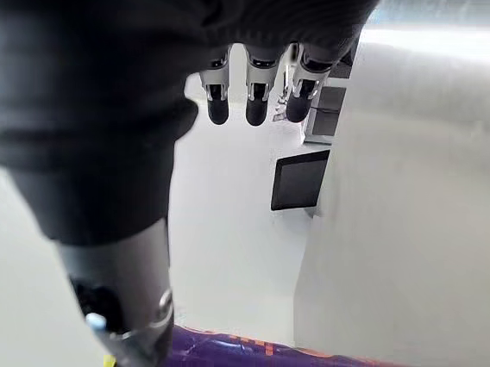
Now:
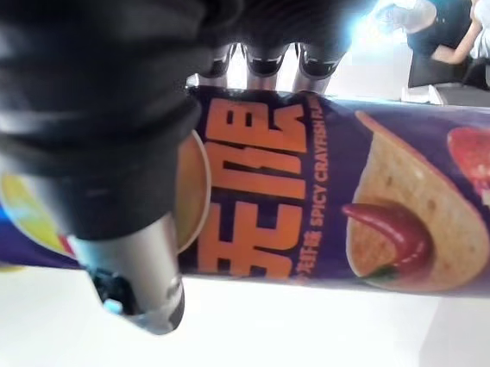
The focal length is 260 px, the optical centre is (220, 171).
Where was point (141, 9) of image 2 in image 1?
on the gripper
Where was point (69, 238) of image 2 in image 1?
on the gripper
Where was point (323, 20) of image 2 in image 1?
on the gripper
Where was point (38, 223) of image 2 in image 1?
out of view
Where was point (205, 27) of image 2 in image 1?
on the gripper
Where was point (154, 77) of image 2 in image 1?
on the gripper
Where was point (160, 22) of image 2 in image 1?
on the gripper
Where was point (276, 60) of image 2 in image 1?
on the gripper
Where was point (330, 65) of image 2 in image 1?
on the gripper
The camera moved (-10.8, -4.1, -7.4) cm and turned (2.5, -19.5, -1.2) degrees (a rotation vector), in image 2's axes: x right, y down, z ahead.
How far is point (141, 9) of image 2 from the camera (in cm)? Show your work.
In image 1: it moves with the camera, so can't triangulate
Depth ≈ 3.9 cm
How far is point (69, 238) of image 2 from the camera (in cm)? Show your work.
In image 1: it moves with the camera, so can't triangulate
Depth ≈ 6.3 cm
